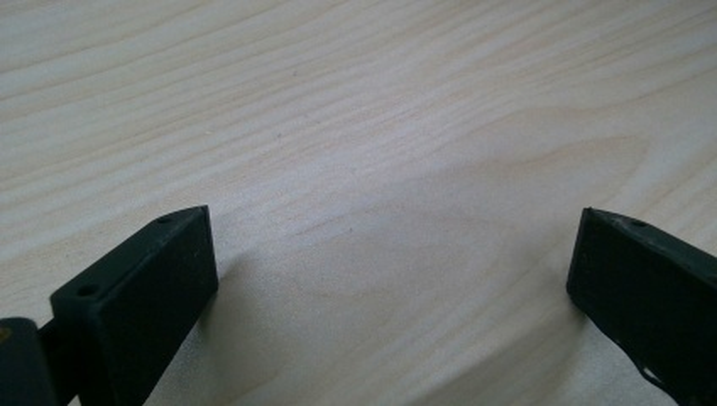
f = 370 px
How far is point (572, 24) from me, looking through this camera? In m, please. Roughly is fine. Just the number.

0.14

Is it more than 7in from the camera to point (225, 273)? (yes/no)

No.

